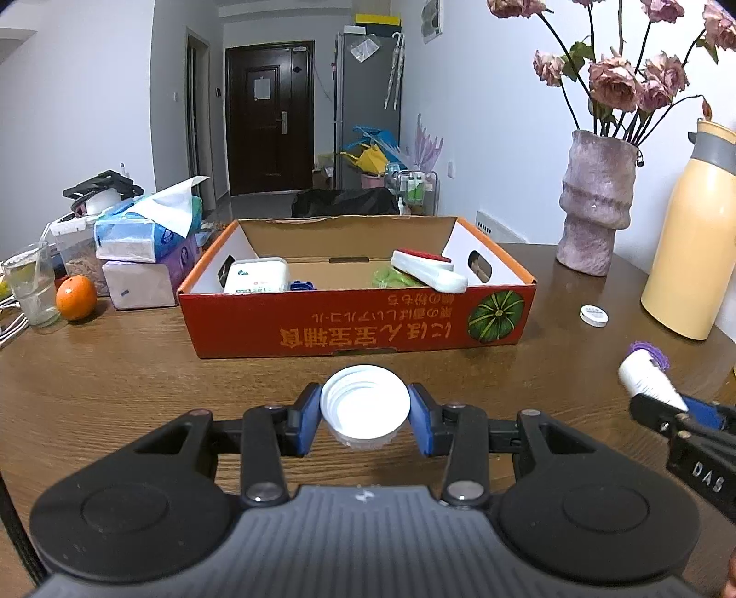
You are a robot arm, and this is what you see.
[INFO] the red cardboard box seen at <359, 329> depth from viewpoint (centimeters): 29.7
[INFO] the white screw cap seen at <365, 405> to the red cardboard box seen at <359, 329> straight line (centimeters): 16.6
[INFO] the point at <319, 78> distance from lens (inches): 146.4
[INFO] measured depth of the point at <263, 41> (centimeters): 329.4
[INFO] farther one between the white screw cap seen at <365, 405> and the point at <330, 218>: point at <330, 218>
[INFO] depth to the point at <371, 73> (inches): 94.7
